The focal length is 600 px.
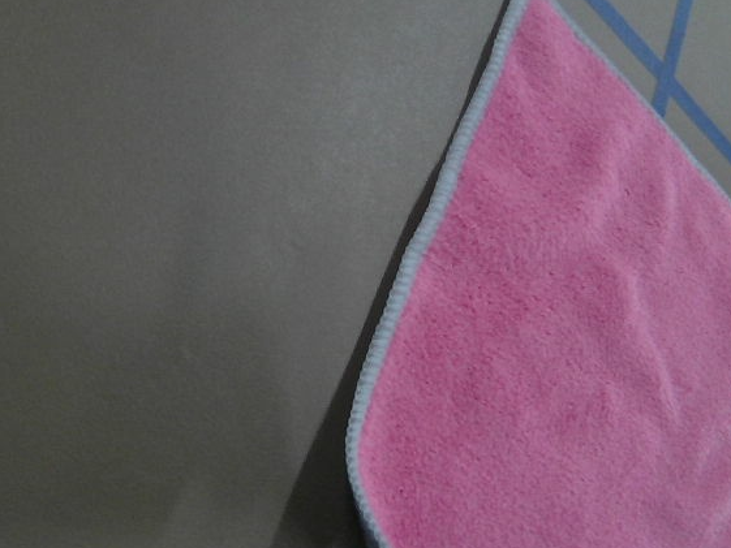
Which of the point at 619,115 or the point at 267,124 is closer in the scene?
the point at 267,124

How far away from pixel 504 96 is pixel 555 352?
0.095 m

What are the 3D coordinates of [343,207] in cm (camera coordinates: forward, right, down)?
(18.5, -0.7, -2.0)

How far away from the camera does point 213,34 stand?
16.7cm

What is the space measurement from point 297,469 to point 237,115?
101 millimetres

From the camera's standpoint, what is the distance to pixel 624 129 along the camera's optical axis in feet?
0.847

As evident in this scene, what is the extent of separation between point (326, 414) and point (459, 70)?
12.7 cm

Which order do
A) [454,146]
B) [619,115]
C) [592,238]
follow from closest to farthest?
[454,146] < [592,238] < [619,115]

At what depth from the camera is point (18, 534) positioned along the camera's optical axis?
0.133m

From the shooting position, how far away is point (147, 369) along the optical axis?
151mm

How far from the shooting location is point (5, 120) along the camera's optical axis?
0.138m

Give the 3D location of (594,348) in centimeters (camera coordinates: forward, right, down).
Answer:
(23.2, 8.7, 2.8)

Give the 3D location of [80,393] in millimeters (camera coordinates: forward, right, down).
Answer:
(142, -68, 29)

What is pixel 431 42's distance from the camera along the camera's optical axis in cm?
20.9

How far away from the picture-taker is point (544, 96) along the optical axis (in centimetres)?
23.4

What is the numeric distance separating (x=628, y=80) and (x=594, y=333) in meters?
0.116

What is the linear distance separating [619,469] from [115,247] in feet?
0.653

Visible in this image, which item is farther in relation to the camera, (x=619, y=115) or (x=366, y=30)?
(x=619, y=115)

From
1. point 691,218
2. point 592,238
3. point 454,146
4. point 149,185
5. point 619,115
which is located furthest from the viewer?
point 691,218

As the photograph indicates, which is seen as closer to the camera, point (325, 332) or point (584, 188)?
point (325, 332)

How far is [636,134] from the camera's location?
26.2 centimetres

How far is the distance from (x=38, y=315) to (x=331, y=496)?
9.3 cm

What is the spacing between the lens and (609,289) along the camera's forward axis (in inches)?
9.43
